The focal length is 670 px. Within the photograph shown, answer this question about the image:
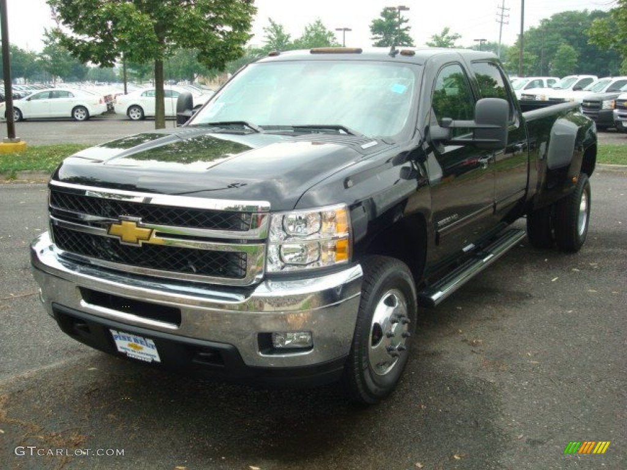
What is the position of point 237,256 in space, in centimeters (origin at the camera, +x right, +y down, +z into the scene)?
(-34, 10, 304)

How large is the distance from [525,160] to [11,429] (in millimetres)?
4257

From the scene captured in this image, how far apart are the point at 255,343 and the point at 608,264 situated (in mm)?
4708

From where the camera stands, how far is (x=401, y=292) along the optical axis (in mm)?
3711

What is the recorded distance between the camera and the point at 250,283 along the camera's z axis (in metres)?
3.03

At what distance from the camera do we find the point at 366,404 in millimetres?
3582

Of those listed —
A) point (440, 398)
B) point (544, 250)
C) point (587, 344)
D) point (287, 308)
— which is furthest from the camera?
point (544, 250)

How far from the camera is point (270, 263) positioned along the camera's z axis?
9.98 feet

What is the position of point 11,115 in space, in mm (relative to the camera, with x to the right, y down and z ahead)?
(-6937, -2753, 15477)

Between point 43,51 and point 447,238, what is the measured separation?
7135cm

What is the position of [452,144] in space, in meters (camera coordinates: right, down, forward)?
(0.88, -0.58, 4.29)

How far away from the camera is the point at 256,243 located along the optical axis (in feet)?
9.82

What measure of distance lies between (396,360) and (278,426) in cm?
75

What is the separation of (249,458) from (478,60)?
3.63m

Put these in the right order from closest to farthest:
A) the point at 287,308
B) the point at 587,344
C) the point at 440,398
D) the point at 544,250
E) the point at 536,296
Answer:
the point at 287,308 < the point at 440,398 < the point at 587,344 < the point at 536,296 < the point at 544,250

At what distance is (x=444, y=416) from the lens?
11.7ft

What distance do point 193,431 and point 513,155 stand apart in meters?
3.32

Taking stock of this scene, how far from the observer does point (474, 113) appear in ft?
16.1

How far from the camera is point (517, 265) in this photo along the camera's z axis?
6.58 metres

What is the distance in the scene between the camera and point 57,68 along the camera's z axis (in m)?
61.1

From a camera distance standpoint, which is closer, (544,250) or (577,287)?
(577,287)

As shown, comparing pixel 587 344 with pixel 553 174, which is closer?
pixel 587 344

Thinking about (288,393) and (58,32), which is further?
(58,32)
